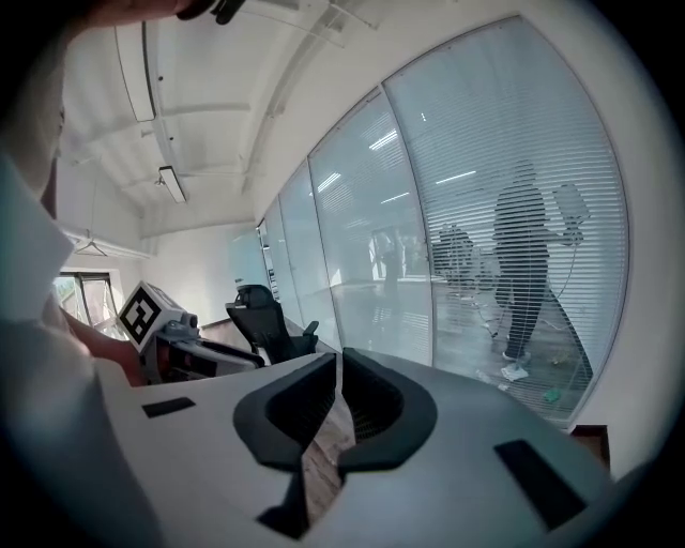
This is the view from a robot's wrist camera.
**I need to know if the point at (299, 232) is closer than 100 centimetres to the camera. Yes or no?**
no

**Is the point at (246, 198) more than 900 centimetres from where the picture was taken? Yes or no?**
no

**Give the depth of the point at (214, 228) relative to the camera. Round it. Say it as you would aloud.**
three hundred sixty-two centimetres

